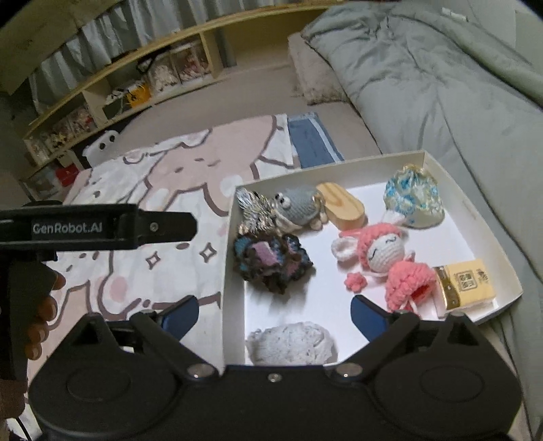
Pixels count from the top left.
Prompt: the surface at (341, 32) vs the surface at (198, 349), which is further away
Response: surface at (341, 32)

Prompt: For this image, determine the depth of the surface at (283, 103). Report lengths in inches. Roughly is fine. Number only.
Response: 28

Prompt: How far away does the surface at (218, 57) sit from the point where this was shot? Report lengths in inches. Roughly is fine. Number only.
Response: 40

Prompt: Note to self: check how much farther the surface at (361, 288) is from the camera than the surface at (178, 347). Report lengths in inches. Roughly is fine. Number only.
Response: 8

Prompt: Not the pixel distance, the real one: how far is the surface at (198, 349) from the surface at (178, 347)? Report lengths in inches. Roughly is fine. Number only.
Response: 9

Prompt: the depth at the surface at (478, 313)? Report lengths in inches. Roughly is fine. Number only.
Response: 8

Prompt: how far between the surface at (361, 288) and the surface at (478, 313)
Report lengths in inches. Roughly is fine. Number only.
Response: 6

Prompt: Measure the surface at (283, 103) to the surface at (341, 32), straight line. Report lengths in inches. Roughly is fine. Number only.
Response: 12

